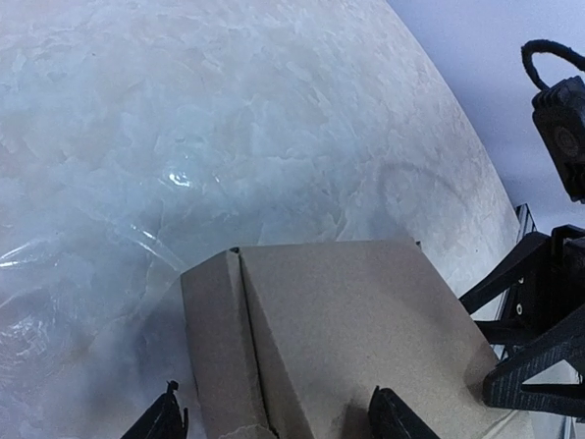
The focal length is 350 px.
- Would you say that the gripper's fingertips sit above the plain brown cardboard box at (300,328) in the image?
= no
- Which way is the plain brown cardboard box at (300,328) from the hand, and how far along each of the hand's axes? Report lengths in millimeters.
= 8 to the right; 10 up; 25 forward
